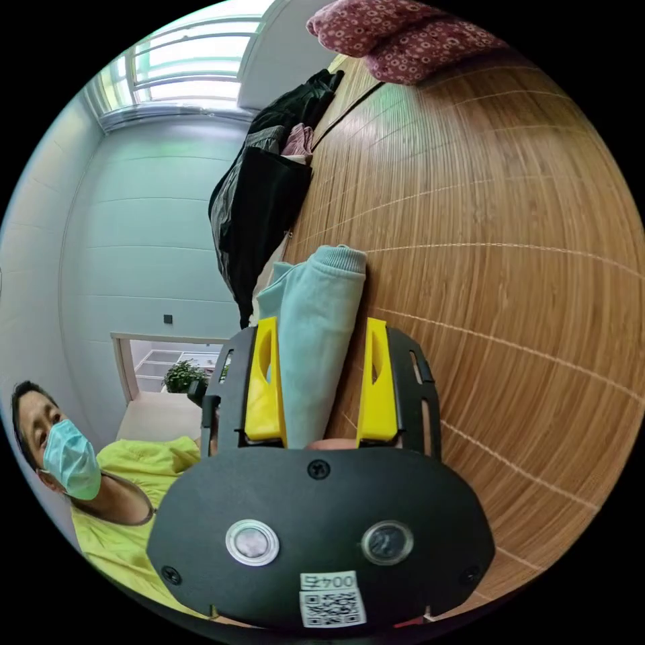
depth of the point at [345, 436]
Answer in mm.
249 mm
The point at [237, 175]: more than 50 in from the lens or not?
nope
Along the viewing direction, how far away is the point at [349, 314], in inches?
8.8 in
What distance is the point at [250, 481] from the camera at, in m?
0.041 m
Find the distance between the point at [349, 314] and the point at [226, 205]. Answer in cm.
85.6 cm
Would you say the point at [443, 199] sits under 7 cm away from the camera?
nope
